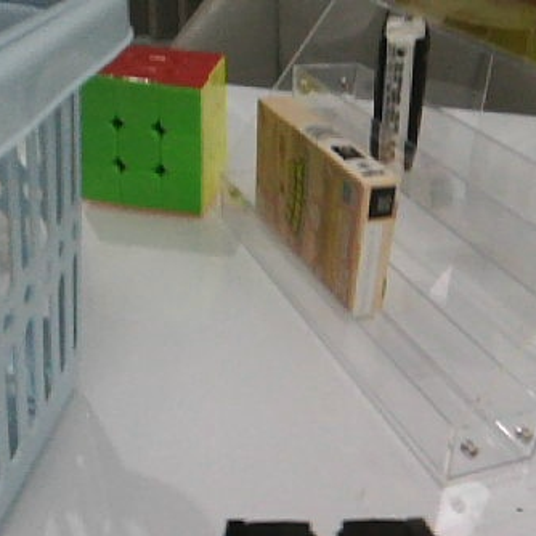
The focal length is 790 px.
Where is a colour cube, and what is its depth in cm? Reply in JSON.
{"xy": [151, 127], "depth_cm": 54.3}
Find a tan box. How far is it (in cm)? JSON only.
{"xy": [318, 201], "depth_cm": 47.9}
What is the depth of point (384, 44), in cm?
44.5
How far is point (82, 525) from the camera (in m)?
0.33
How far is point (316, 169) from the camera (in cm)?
47.2
